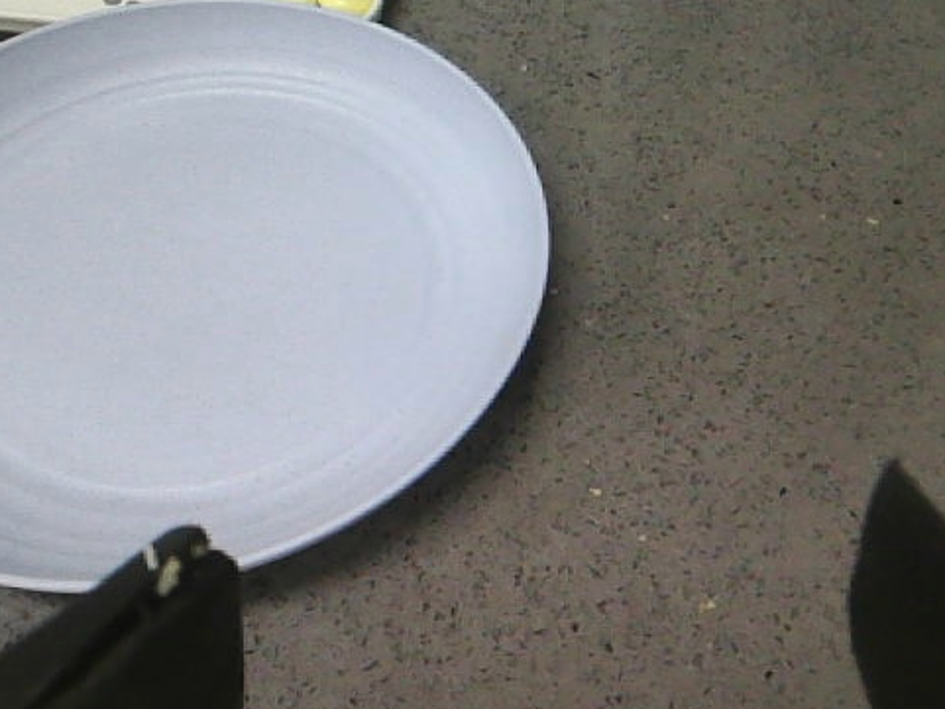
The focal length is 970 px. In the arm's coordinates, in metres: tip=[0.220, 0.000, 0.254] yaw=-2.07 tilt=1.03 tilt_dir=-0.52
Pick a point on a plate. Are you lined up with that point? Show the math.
Plate: pixel (222, 246)
Where the gripper would land if lowered straight down: below the image
Offset right in the image ≈ -0.101 m
Offset up in the image ≈ 0.176 m
Image right, in the arm's axes = (cos(yaw), sin(yaw)) = (cos(-2.07), sin(-2.07)) = (-0.479, -0.878)
Image up, in the arm's axes = (-sin(yaw), cos(yaw)) = (0.878, -0.479)
Move = offset right × image right + offset up × image up = -0.101 × (-0.479, -0.878) + 0.176 × (0.878, -0.479) = (0.203, 0.004) m
Target = tip + move = (0.220, 0.000) + (0.203, 0.004) = (0.423, 0.004) m
Length of the move = √(0.203² + 0.004²) = 0.203 m
Lined up (within 0.02 m)? 0.203 ≥ 0.02, so no
